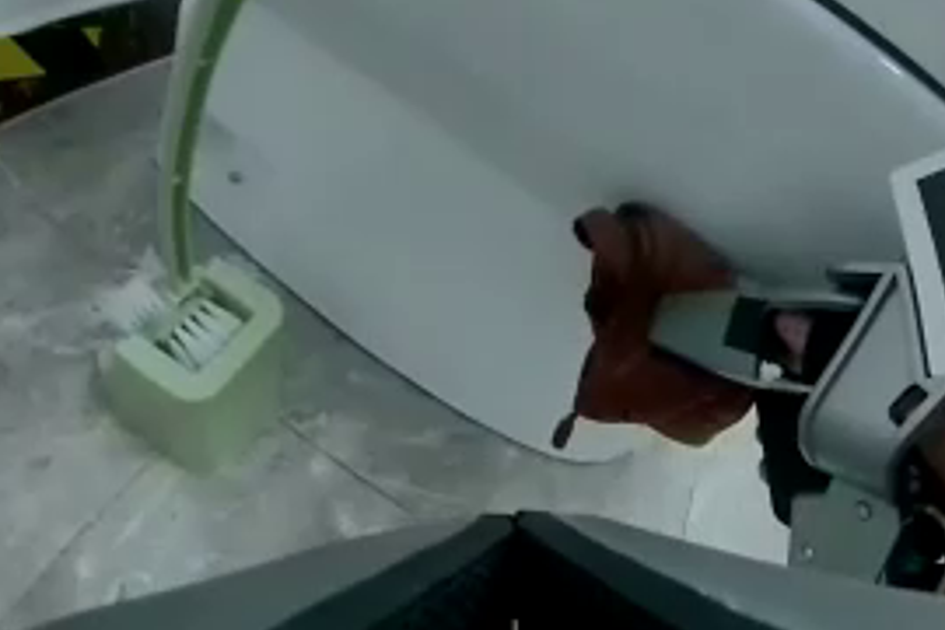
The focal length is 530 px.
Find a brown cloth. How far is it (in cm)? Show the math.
Position in the image: (649, 257)
Edges: (647, 207), (652, 428)
Apparent size = √((652 − 647)² + (428 − 207)²) = 221 px
Physical size ≈ 9.8 cm
Depth = focal length × physical size / apparent size = 530 × 9.8 / 221 = 23.5 cm
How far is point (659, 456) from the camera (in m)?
0.499
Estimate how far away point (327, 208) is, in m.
0.400
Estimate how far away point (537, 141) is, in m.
0.252
